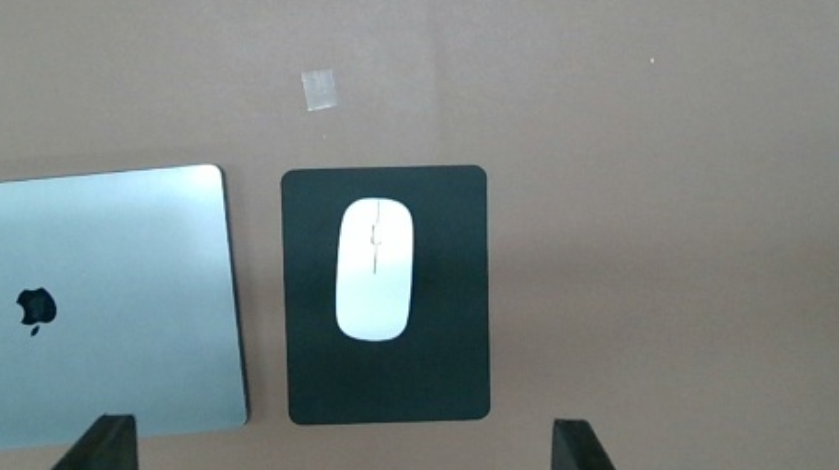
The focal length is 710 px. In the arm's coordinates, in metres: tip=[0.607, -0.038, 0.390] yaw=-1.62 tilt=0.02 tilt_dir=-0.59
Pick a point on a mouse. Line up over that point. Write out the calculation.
Mouse: pixel (375, 247)
Going straight down, the gripper lands at: (373, 214)
Gap right in the picture: about 0.000 m
Gap up in the picture: about -0.026 m
Picture right, in the arm's axes = (cos(yaw), sin(yaw)) = (cos(-1.62), sin(-1.62)) = (-0.049, -0.999)
Picture up, in the arm's axes = (-sin(yaw), cos(yaw)) = (0.999, -0.049)
Move = gap right * picture right + gap up * picture up = 0.000 * (-0.049, -0.999) + (-0.026) * (0.999, -0.049) = (-0.026, 0.001) m
New position = tip + move = (0.607, -0.038) + (-0.026, 0.001) = (0.581, -0.037) m
Length of the move = sqrt((-0.026)^2 + 0.001^2) = 0.026 m
Lined up to begin with (within 0.02 m)? 0.026 >= 0.02, so no
